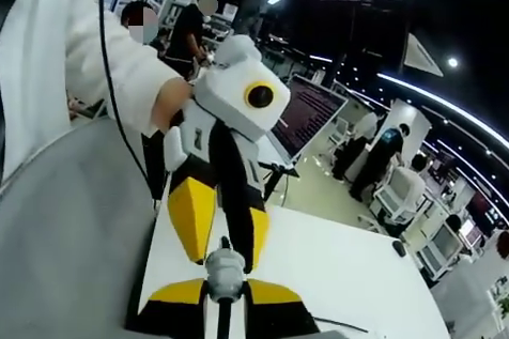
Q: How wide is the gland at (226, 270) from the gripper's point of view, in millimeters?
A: It measures about 21mm.
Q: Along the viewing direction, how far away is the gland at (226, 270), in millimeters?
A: It's roughly 119mm from the lens.
